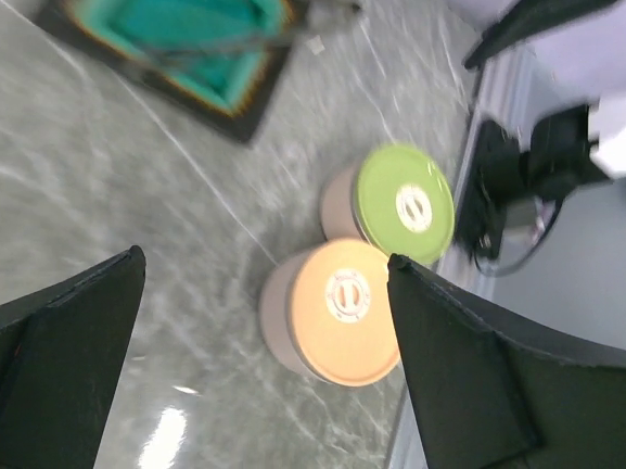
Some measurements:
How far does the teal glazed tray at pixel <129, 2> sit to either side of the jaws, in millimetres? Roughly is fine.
left: 135 mm
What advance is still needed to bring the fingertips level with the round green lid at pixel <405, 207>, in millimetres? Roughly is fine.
roughly 174 mm
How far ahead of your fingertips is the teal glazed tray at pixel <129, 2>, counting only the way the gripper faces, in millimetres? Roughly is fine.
roughly 304 mm
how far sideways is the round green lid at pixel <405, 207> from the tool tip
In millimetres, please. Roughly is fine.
right: 118 mm
